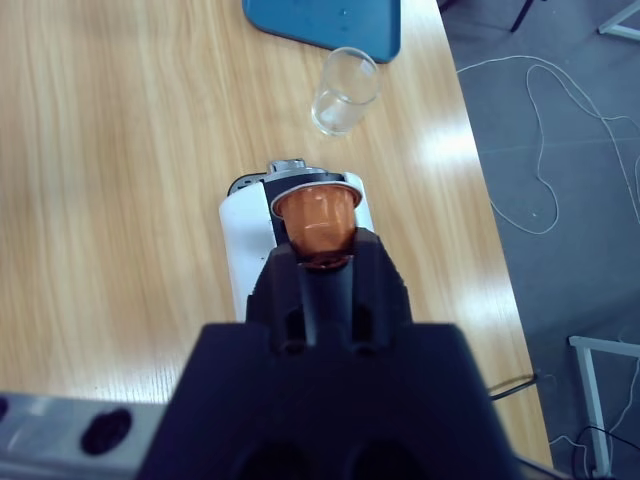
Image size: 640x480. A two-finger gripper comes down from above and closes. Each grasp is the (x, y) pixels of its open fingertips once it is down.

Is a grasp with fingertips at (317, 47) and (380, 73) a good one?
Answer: No

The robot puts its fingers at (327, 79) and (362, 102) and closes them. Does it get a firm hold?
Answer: No

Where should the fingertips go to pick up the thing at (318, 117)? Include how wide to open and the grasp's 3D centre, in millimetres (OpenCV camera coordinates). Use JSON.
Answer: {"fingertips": [[314, 70], [375, 111]], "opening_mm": 90, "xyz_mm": [21, -204, 372]}

